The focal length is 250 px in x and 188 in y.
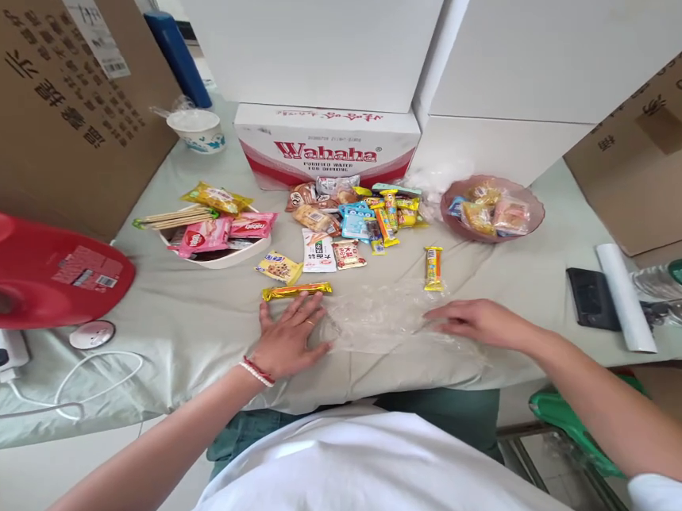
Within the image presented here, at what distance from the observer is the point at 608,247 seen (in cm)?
52.0

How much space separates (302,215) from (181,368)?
404mm

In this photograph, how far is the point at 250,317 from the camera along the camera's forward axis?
0.442 m

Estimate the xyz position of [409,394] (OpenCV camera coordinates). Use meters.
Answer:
(0.120, 0.326, 0.414)

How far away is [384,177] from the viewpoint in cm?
57.6

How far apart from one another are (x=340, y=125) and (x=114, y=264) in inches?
19.49

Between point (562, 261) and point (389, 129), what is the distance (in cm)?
53.4

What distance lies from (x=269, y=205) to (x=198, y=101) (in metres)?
0.536

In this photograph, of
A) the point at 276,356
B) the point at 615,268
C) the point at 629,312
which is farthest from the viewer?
the point at 615,268

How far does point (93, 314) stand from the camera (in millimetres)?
437

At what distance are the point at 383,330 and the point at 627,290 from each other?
0.508 m

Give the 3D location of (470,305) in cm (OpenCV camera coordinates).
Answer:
(18.1, 9.3, 33.1)

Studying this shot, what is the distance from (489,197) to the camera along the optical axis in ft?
1.743

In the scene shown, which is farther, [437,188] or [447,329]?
[437,188]

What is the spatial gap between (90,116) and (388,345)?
2.298ft

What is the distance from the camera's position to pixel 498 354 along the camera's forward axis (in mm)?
417

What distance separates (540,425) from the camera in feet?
2.315

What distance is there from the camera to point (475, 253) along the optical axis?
0.529 metres

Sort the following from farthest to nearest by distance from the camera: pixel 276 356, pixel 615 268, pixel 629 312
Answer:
pixel 615 268 → pixel 629 312 → pixel 276 356

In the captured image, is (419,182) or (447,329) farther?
(419,182)

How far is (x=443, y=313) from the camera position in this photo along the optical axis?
1.149 ft

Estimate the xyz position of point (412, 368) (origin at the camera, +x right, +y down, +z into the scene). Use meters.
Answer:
(0.118, 0.247, 0.390)
